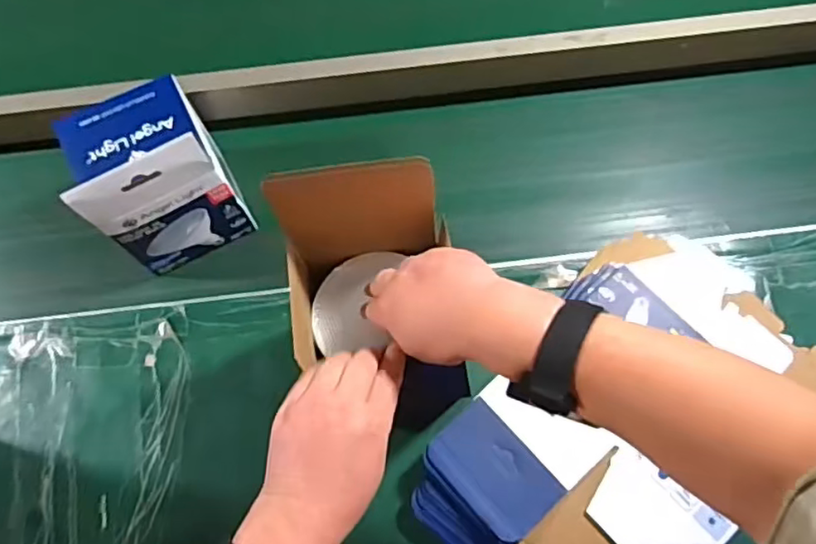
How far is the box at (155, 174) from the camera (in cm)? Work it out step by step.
Endpoints: (98, 103), (182, 266)
True span ≈ 18.6 cm
Apparent span = √((182 − 98)² + (266 − 103)²) = 183 px
Focal length ≈ 630 px
Depth = focal length × true span / apparent span = 630 × 18.6 / 183 = 64.0 cm
